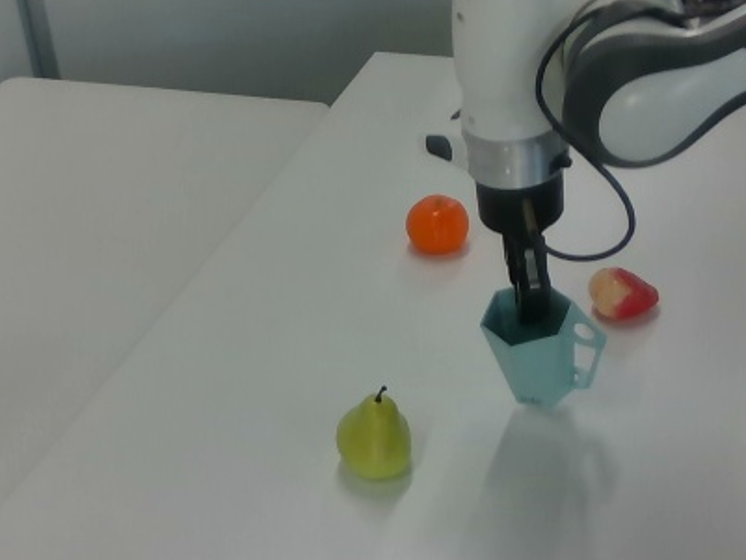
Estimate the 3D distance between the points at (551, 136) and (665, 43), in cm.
14.7
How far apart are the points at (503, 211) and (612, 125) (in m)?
0.182
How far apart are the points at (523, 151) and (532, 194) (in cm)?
5.0
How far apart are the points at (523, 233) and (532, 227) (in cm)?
0.9
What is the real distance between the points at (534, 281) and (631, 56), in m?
0.252
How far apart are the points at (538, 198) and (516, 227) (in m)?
0.034
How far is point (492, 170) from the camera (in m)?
0.935
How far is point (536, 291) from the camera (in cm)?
98.9
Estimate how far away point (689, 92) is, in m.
0.780
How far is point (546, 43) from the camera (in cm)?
85.9
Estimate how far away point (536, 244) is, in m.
0.985
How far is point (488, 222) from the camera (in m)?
0.989
